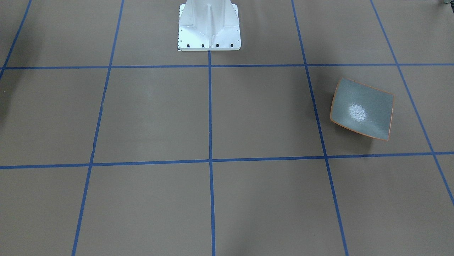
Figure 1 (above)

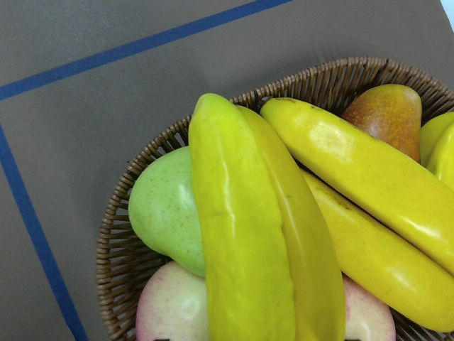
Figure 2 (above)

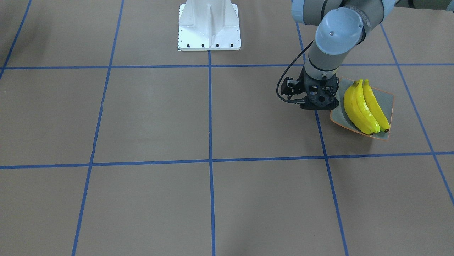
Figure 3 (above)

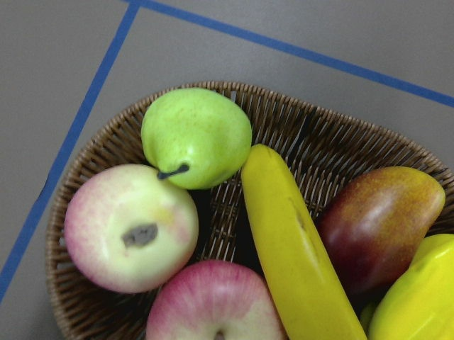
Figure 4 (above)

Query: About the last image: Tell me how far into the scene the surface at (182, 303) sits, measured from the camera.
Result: It's 0.189 m away.
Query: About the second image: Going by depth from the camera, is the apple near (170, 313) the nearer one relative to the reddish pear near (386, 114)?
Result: yes
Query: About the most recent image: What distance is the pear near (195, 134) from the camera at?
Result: Approximately 0.196 m.
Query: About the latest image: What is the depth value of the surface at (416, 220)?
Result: 0.210 m, roughly.
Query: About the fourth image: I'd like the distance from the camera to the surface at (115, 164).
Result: 0.243 m or so.
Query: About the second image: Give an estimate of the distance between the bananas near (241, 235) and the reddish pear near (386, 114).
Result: Around 0.150 m, point to point.
